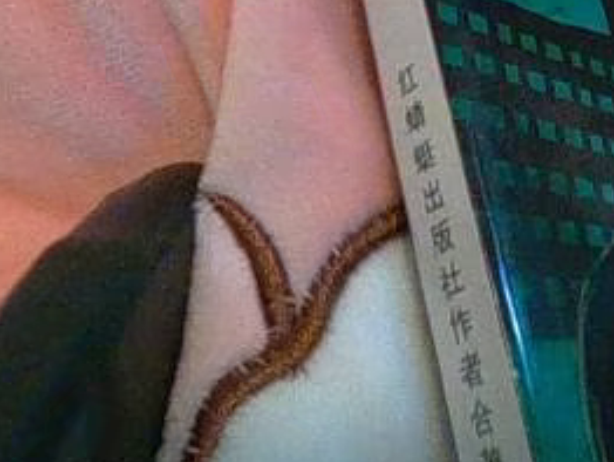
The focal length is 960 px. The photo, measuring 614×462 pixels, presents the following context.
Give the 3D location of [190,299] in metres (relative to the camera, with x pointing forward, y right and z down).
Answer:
(0.090, -0.010, 0.006)

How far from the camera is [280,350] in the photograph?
86 mm

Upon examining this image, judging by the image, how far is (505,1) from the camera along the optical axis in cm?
9.2

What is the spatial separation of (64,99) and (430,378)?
5.1 cm

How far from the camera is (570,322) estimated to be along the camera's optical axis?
79mm

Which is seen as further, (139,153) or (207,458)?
(139,153)

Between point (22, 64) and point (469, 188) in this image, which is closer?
point (469, 188)

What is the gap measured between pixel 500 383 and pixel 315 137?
0.031 metres

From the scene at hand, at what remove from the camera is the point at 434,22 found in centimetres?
8.7

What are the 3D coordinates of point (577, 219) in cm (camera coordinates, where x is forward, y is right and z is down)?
(8.4, 2.4, -0.1)

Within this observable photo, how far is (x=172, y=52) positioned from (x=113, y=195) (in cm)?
1.9

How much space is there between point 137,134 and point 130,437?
0.128ft

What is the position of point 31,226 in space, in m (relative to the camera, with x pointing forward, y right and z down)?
(0.110, -0.029, -0.001)

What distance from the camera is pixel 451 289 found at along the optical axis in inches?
3.22

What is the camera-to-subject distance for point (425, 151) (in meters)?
0.086

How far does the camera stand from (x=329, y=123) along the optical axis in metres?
0.093

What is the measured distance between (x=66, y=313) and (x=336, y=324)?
0.074ft

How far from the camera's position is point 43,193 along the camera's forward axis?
110 mm

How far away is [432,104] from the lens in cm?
8.6
